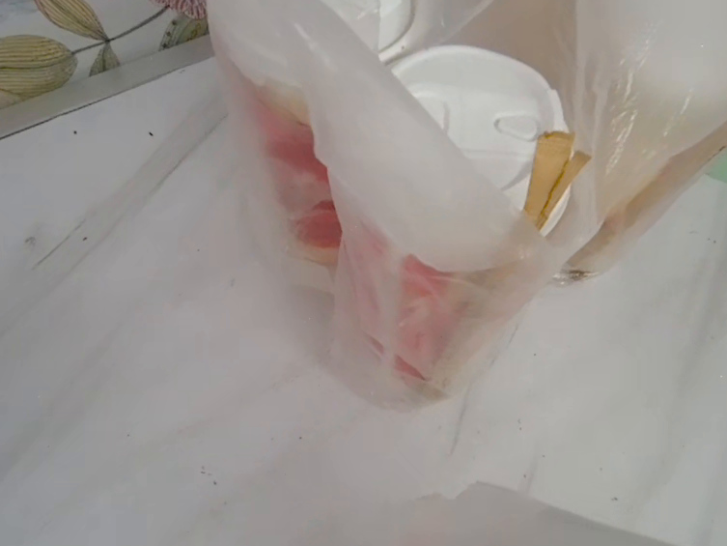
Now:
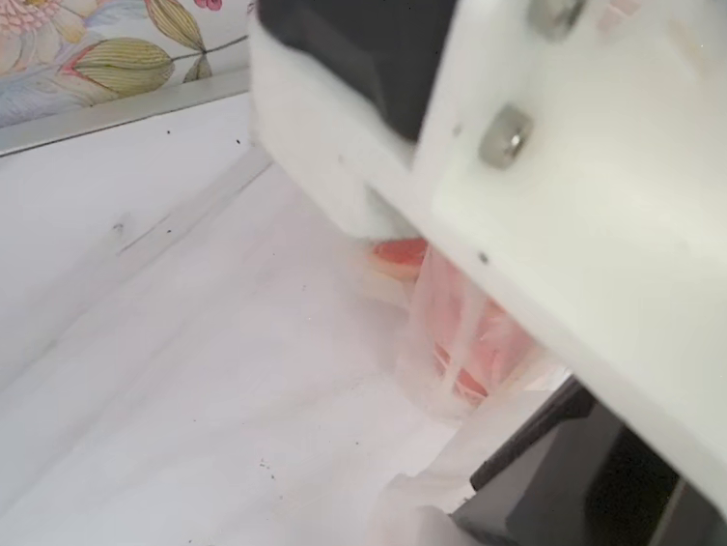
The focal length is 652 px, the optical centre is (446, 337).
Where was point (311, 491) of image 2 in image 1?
[256, 492]
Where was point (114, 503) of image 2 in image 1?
[52, 530]
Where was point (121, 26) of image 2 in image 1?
[9, 23]
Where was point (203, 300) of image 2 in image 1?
[127, 307]
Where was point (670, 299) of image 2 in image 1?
moved
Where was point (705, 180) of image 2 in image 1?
moved
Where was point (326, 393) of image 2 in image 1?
[264, 390]
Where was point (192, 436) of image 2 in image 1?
[127, 451]
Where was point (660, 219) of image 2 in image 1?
moved
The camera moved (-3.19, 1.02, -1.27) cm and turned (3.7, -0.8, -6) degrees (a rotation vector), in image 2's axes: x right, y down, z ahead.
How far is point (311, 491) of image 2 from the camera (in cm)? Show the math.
Same point in image 1: (256, 492)
Lens distortion: small, but non-square pixels can throw off triangulation
Depth by eye ~ 36.0 cm
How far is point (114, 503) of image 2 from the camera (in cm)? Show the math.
Same point in image 1: (52, 530)
Lens distortion: small, but non-square pixels can throw off triangulation
Depth by eye ~ 33.9 cm
